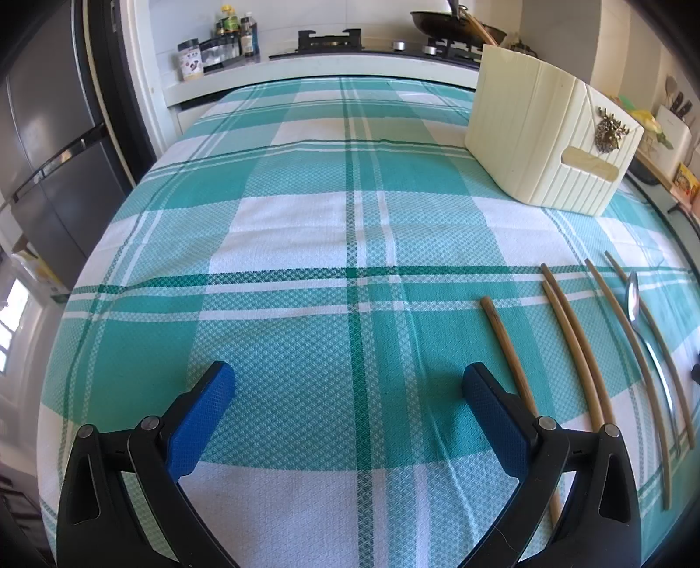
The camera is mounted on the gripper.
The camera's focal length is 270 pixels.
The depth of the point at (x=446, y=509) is 74 millimetres.
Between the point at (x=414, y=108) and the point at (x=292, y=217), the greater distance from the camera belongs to the point at (x=414, y=108).
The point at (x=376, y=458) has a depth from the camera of 89 millimetres.
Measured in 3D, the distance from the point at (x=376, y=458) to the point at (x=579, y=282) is 176 millimetres.
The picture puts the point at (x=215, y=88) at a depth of 426 millimetres.
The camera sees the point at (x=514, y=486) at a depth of 76 millimetres.
